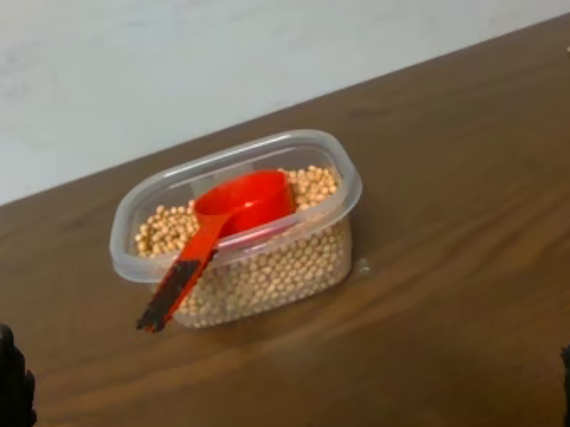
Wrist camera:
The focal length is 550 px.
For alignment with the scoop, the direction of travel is left.
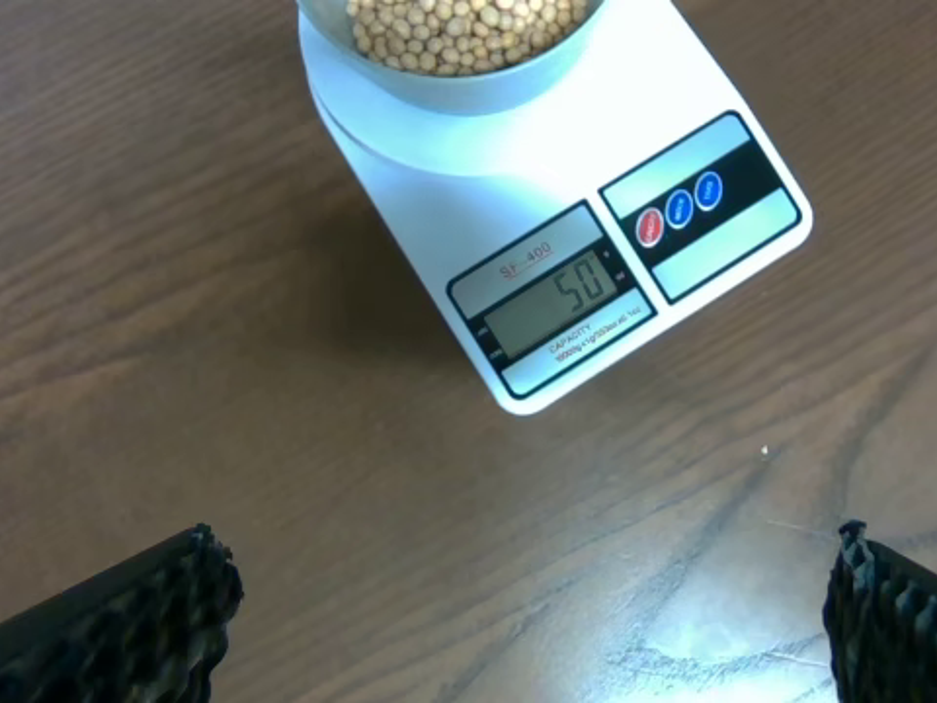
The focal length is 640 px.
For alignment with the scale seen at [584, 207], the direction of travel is right.
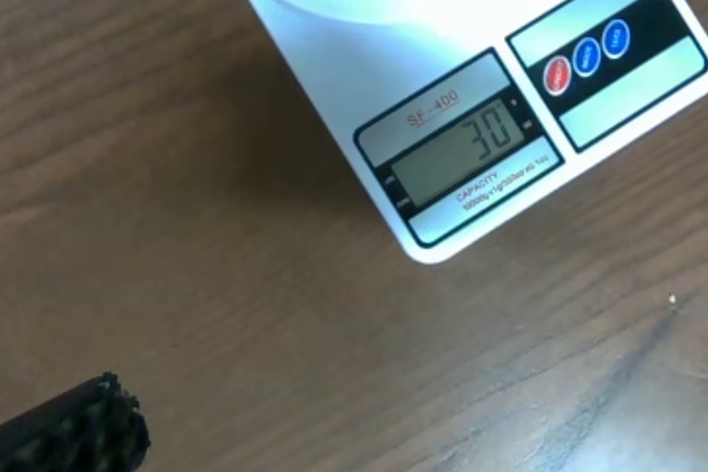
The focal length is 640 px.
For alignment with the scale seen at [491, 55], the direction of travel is right.
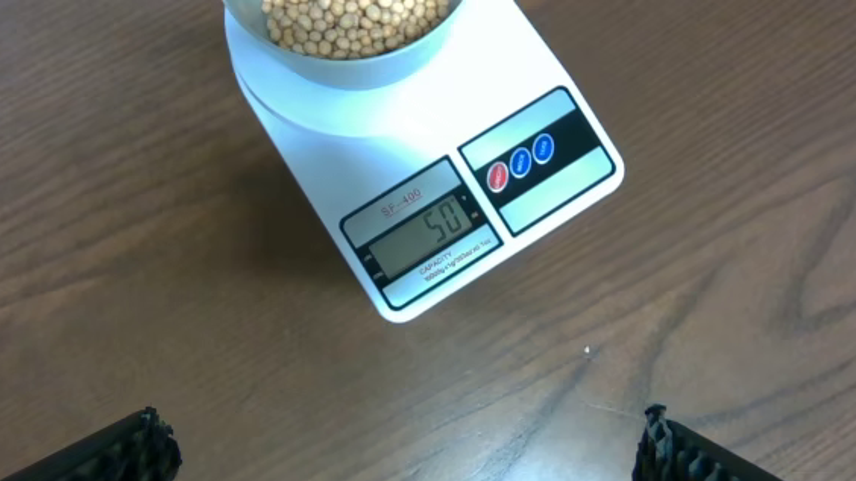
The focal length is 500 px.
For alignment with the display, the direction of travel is right.
